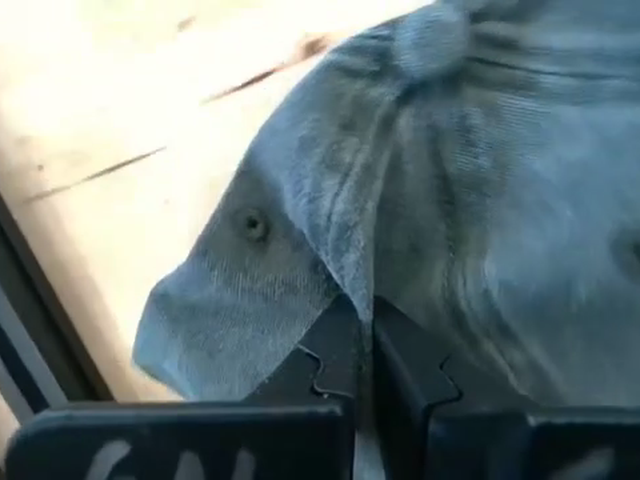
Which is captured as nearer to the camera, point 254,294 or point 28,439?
point 28,439

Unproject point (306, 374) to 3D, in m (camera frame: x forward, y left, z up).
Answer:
(0.066, 0.002, -0.020)

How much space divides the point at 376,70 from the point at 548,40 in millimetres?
48

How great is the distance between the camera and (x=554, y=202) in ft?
0.402

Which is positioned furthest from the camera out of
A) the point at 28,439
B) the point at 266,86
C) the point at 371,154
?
the point at 266,86

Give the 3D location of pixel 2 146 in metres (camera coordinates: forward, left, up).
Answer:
(0.156, 0.114, 0.034)

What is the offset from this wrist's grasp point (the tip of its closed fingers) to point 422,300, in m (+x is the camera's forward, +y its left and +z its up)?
(0.013, -0.016, 0.003)

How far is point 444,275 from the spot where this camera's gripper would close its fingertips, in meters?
0.029

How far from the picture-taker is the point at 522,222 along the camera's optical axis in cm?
12.4

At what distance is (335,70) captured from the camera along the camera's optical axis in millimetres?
114

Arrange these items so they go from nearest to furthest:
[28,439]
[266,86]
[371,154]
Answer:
[28,439], [371,154], [266,86]

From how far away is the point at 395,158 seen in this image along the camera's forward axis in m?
0.120

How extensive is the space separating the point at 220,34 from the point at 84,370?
13.7 centimetres

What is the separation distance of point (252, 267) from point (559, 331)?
0.091 metres

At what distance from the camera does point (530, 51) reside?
118mm

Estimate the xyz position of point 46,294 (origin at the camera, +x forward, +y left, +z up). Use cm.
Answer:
(16.5, 10.4, -2.1)

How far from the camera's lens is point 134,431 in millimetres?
34

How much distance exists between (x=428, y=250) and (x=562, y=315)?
0.146 ft

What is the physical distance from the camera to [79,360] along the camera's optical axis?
0.555ft

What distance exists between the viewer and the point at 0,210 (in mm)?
159

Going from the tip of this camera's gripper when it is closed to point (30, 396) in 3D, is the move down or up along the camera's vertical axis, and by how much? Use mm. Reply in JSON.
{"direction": "down", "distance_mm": 40}

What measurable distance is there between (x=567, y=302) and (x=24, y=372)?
19.0 centimetres

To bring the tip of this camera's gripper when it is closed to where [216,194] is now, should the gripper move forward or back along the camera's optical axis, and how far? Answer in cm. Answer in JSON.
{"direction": "forward", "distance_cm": 5.1}

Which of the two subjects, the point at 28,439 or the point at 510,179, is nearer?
the point at 28,439

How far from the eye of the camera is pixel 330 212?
109mm

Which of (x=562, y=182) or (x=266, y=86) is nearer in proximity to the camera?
(x=562, y=182)

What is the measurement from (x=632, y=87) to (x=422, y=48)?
0.061 m
